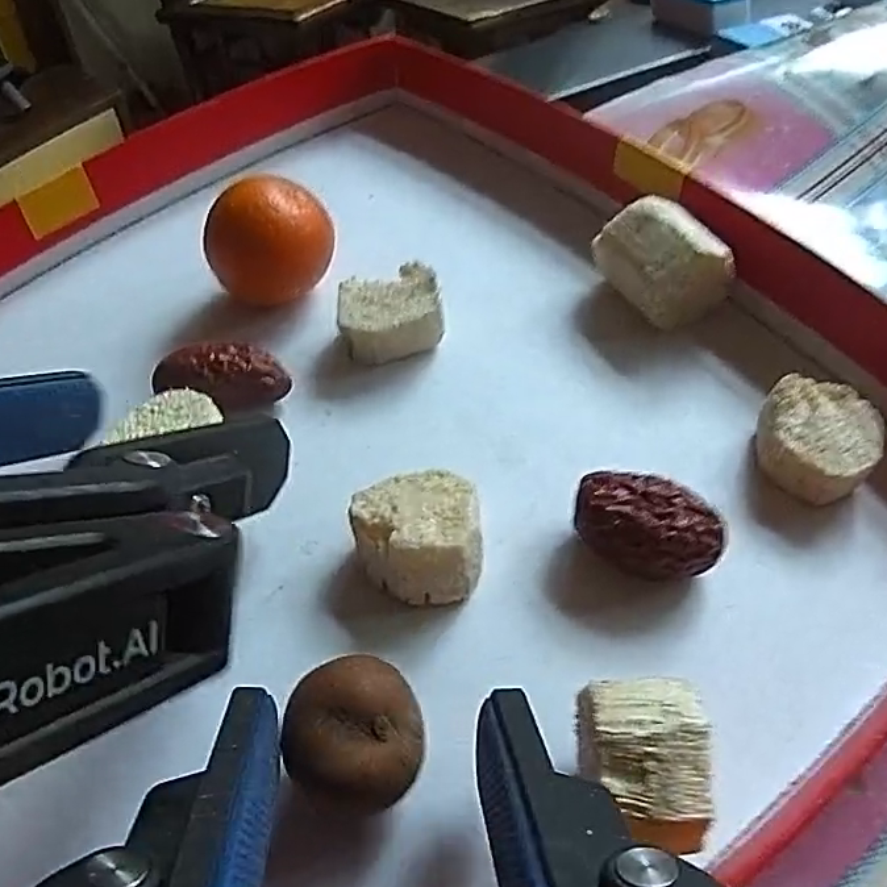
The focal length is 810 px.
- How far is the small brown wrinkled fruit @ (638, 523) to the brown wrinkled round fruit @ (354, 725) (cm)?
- Somewhere around 6.4 cm.
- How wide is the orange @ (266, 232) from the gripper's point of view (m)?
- Around 0.032 m, I'd say.
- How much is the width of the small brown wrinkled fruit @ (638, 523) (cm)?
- It's about 1.9 cm across.
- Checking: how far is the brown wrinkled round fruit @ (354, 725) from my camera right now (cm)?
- That's 11.9 cm.
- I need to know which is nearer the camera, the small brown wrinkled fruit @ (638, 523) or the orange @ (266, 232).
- The nearer one is the small brown wrinkled fruit.
